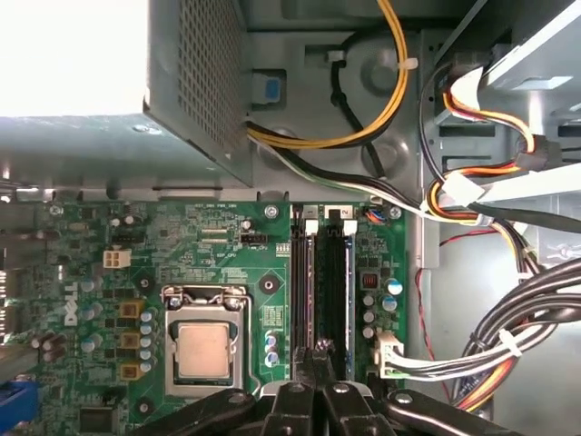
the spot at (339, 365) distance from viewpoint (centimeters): 19.2
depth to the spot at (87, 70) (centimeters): 7.4
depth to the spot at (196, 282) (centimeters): 21.4
